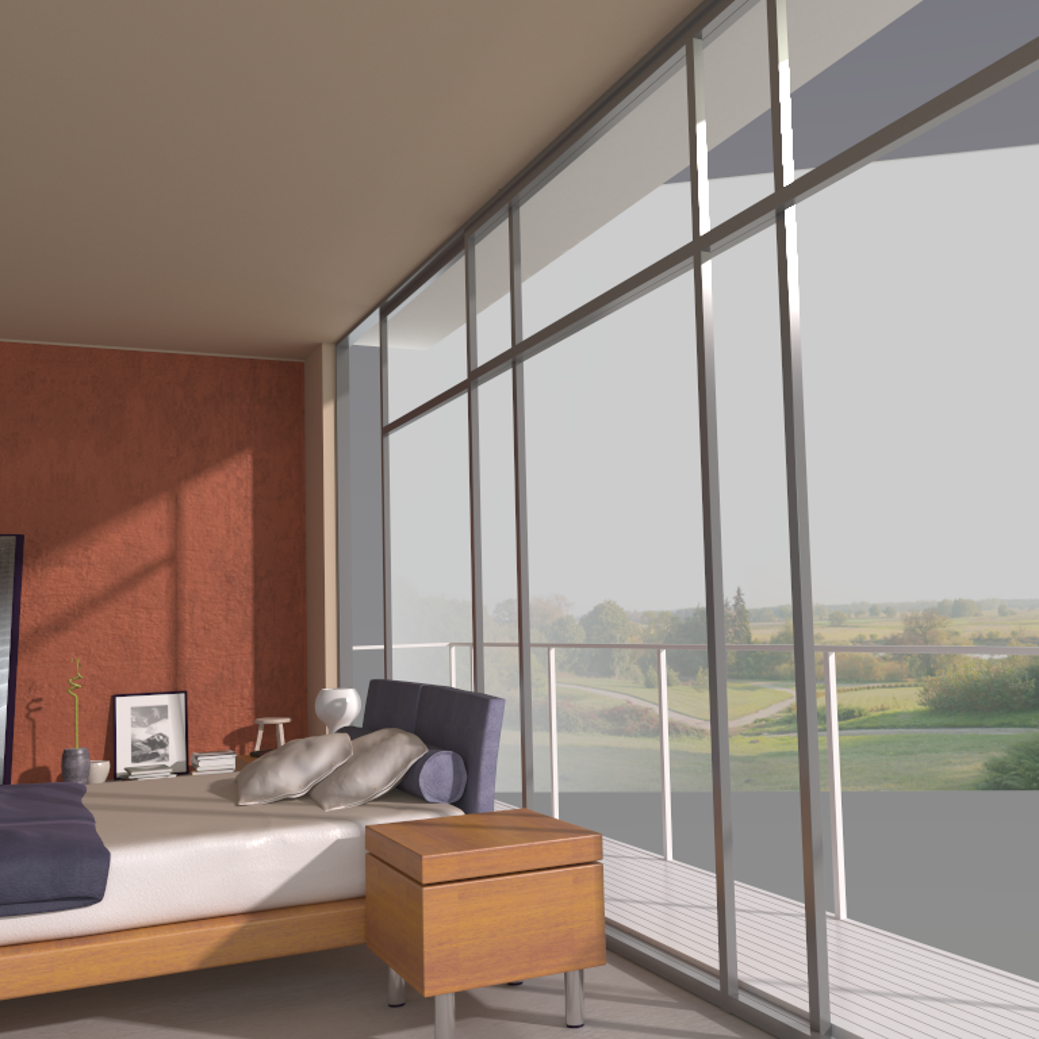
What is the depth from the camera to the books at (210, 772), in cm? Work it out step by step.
Opposite edges: (192, 772), (233, 770)
Real size across the view ≈ 26.6 cm
Apparent size = √((233 − 192)² + (772 − 770)²) = 41 px
Focal length ≈ 1200 px
Depth = focal length × real size ÷ apparent size = 1200 × 26.6 ÷ 41 = 778.5 cm
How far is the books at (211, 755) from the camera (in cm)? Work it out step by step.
Opposite edges: (192, 757), (236, 753)
Real size across the view ≈ 28.8 cm
Apparent size = √((236 − 192)² + (757 − 753)²) = 44 px
Depth = focal length × real size ÷ apparent size = 1200 × 28.8 ÷ 44 = 785.5 cm
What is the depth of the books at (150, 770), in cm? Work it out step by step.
Opposite edges: (125, 772), (171, 768)
Real size across the view ≈ 29.2 cm
Apparent size = √((171 − 125)² + (772 − 768)²) = 46 px
Depth = focal length × real size ÷ apparent size = 1200 × 29.2 ÷ 46 = 761.7 cm
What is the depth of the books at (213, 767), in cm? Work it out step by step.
Opposite edges: (195, 768), (235, 766)
Real size across the view ≈ 26.0 cm
Apparent size = √((235 − 195)² + (768 − 766)²) = 40 px
Depth = focal length × real size ÷ apparent size = 1200 × 26.0 ÷ 40 = 780.0 cm
